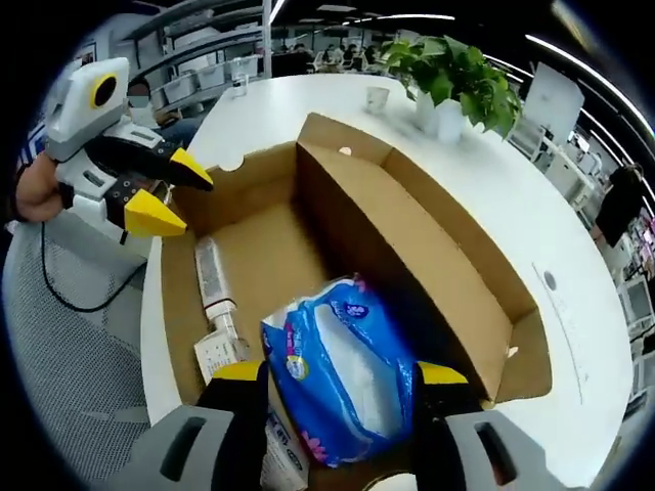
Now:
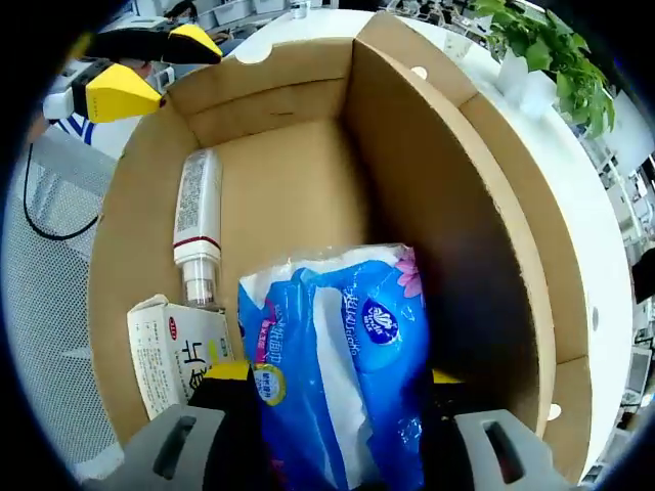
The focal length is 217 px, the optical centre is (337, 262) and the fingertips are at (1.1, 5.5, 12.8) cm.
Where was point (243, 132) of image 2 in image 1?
[228, 221]
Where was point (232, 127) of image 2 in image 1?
[220, 219]
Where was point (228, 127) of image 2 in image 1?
[217, 220]
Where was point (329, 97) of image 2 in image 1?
[285, 184]
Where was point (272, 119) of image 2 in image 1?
[247, 208]
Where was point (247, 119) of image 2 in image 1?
[230, 212]
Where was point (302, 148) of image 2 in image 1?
[273, 225]
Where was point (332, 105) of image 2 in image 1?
[288, 189]
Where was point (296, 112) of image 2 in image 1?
[263, 200]
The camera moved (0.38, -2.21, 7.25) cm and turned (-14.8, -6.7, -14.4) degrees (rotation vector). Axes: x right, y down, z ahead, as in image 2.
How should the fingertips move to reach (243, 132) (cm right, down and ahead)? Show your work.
Same point in image 1: (228, 221)
Lens distortion: too large to triangulate
Depth by eye ≈ 16.0 cm
Right of the camera ≈ -8.8 cm
Down from the camera ≈ -12.1 cm
From the fingertips = (right, down, depth) − fingertips = (-8.8, -12.1, 16.0) − (1.1, 5.5, 12.8) = (-9.9, -17.6, 3.2) cm
Is that point where the fingertips would close? no
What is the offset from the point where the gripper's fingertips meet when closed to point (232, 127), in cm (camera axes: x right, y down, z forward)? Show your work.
Same point in image 1: (220, 219)
Lens distortion: too large to triangulate
Depth by eye ≈ 15.0 cm
Right of the camera ≈ -9.4 cm
Down from the camera ≈ -12.2 cm
From the fingertips = (right, down, depth) − fingertips = (-9.4, -12.2, 15.0) − (1.1, 5.5, 12.8) = (-10.5, -17.7, 2.2) cm
Is that point where the fingertips would close? no
